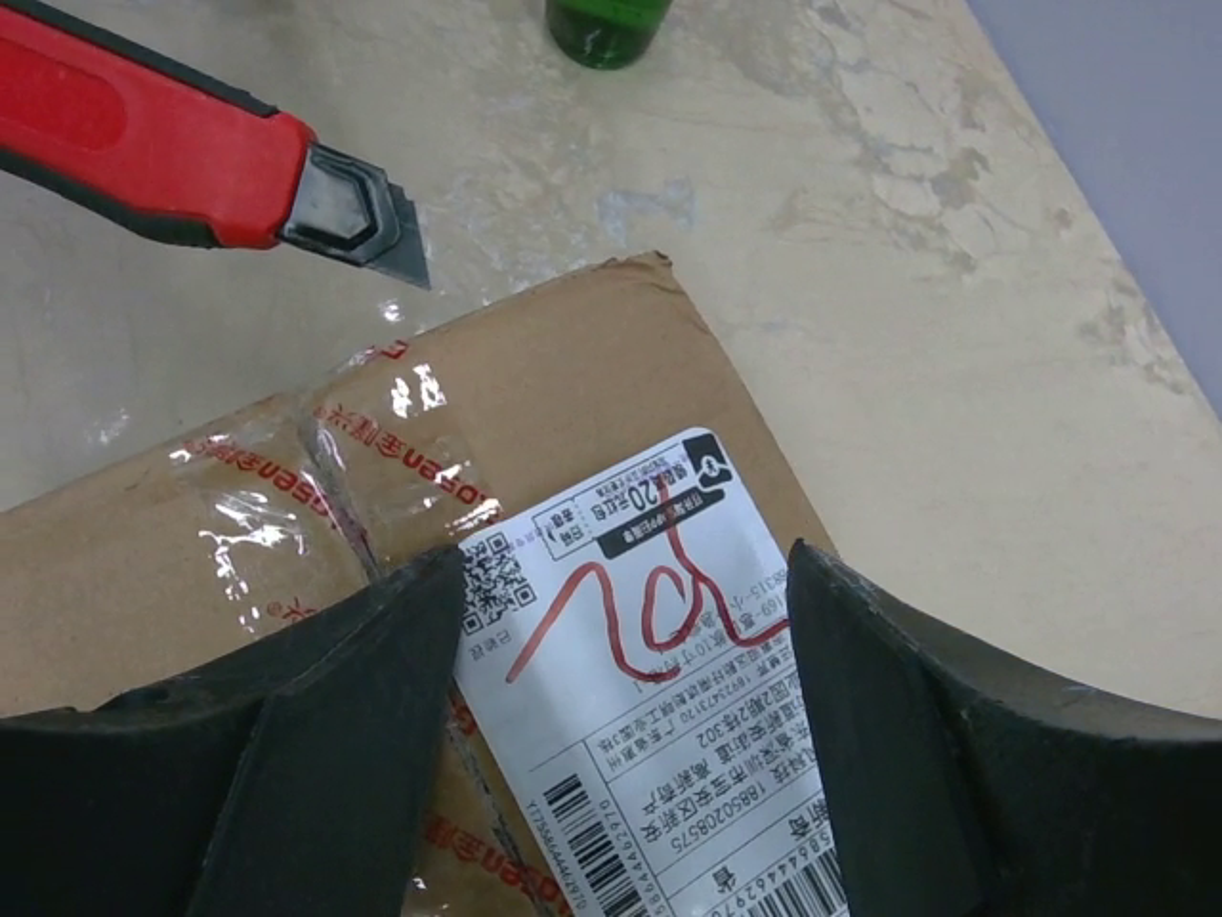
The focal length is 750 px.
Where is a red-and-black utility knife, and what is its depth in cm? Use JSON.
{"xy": [167, 151], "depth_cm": 14.0}
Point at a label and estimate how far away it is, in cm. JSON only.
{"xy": [631, 673], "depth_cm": 16.2}
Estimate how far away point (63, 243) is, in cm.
33.2
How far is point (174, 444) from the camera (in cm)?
15.1
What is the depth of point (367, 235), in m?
0.155
